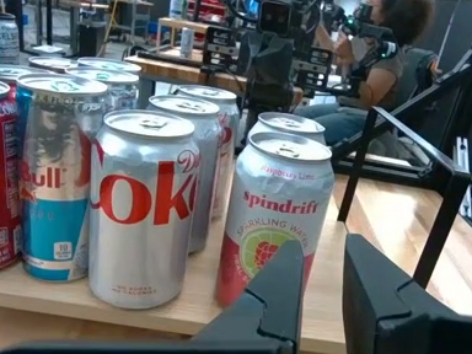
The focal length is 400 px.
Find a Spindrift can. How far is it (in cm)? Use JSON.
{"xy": [273, 218], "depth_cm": 25.6}
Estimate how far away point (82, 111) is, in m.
0.243
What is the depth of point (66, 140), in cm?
24.3
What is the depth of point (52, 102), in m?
0.233
